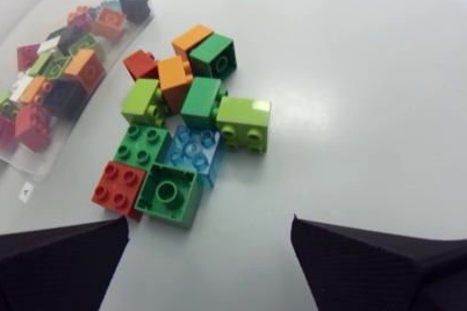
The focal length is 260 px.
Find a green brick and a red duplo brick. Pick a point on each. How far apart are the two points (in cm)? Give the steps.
Green brick: pixel (169, 197), depth ≈ 16.5 cm
Red duplo brick: pixel (117, 189), depth ≈ 16.2 cm
Offset across the image ≈ 3.4 cm
Depth offset = 16.5 - 16.2 = 0.3 cm
Total distance = √(offset across the image² + depth offset²) = √(3.4² + 0.3²) = 3.4 cm
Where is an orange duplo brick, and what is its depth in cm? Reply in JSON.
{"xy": [192, 37], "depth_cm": 19.8}
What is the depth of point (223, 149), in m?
0.179
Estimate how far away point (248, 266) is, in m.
0.146
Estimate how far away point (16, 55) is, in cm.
13.7
